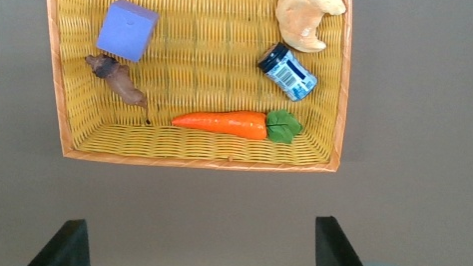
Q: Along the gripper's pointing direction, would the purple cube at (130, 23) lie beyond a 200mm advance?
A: Yes.
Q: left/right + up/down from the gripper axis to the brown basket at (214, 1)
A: 7mm left, 129mm up.
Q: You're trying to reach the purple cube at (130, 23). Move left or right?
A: Left.
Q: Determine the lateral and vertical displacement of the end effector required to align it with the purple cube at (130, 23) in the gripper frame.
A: 114mm left, 96mm up.
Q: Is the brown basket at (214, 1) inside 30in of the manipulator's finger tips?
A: Yes.
